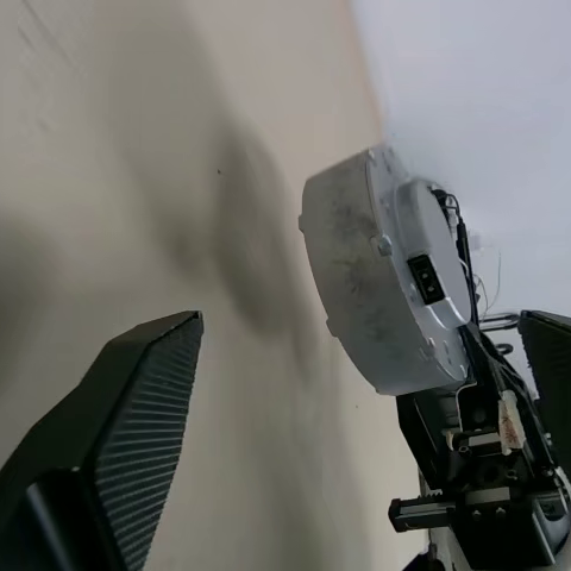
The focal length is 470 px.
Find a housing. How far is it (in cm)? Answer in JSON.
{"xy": [370, 274], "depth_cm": 13.1}
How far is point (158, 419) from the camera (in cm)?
7.5
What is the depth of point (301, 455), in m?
0.221
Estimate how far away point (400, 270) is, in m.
0.129
